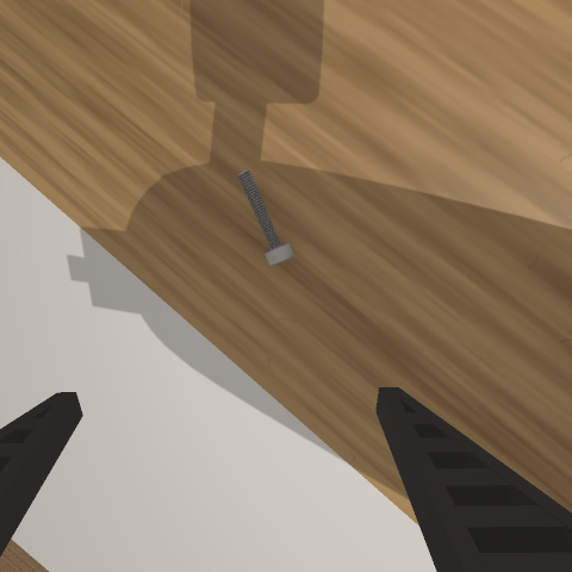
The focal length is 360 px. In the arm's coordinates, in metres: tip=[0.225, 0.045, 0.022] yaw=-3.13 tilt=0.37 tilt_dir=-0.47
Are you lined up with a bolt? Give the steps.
Bolt: at (265, 219)
Going straight down, the gripper lands at: (287, 325)
Gap right in the picture ~ -0.006 m
Gap up in the picture ~ 0.041 m
Picture right, in the arm's axes = (cos(yaw), sin(yaw)) = (cos(-3.13), sin(-3.13)) = (-1.000, -0.012)
Picture up, in the arm's axes = (-sin(yaw), cos(yaw)) = (0.012, -1.000)
Move = gap right * picture right + gap up * picture up = -0.006 * (-1.000, -0.012) + 0.041 * (0.012, -1.000) = (0.006, -0.041) m
Goal = tip + move = (0.225, 0.045) + (0.006, -0.041) = (0.231, 0.004) m
Distance to move = sqrt(0.006**2 + (-0.041)**2) = 0.041 m
Lined up (within 0.02 m)? 0.041 >= 0.02, so no
